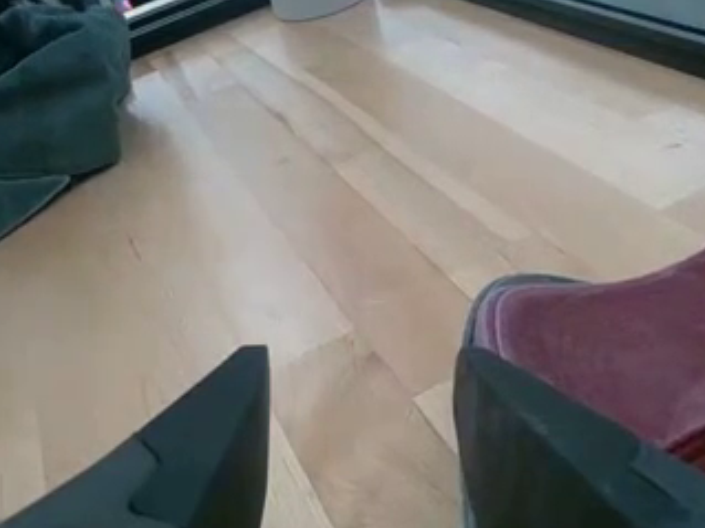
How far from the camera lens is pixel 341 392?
11.32 inches

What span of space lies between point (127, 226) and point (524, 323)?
0.948 feet

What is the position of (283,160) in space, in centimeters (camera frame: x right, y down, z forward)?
(-4.4, -6.5, 45.5)

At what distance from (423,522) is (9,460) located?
179mm

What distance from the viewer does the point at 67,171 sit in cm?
48.9

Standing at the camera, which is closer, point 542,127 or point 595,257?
point 595,257

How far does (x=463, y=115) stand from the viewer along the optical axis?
0.451 m

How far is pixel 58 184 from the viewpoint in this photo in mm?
483

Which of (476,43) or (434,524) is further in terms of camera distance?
(476,43)

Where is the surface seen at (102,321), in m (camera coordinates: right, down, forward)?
(-0.128, 0.029, 0.361)

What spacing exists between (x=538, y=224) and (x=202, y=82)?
352 mm

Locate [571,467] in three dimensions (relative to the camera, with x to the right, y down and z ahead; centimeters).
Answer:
(2.2, 2.0, 7.4)

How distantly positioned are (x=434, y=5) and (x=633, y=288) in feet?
1.413

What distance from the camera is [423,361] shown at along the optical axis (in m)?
0.292

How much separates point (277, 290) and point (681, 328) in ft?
0.595

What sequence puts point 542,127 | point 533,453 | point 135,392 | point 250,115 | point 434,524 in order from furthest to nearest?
point 250,115 → point 542,127 → point 135,392 → point 434,524 → point 533,453

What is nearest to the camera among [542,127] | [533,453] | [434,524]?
[533,453]

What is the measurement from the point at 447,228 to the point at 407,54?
232mm

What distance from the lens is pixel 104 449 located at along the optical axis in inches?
11.36

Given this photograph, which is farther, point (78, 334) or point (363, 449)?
point (78, 334)

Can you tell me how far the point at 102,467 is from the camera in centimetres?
6.7

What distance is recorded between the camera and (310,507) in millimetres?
247

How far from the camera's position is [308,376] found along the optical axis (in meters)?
0.298
